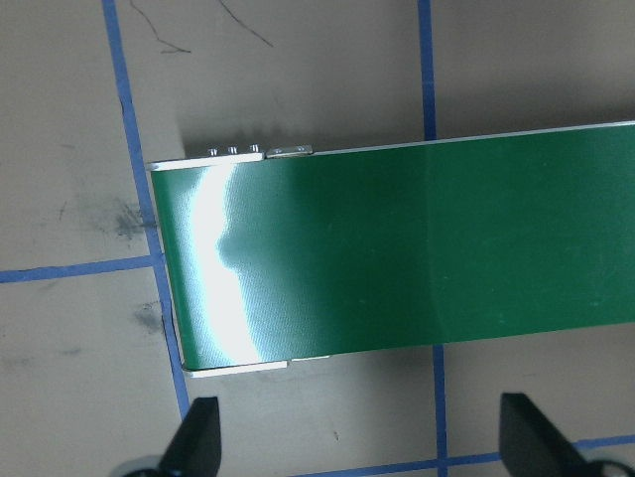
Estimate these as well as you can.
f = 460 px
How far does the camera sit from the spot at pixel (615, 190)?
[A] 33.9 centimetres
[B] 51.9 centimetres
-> [A]
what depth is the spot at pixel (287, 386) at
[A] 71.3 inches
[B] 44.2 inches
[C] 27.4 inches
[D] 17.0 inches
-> [D]
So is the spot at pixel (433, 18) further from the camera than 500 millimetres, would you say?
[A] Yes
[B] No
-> [B]
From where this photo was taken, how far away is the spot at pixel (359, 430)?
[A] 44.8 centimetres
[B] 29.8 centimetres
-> [A]
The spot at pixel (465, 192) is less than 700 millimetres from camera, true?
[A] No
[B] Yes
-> [B]
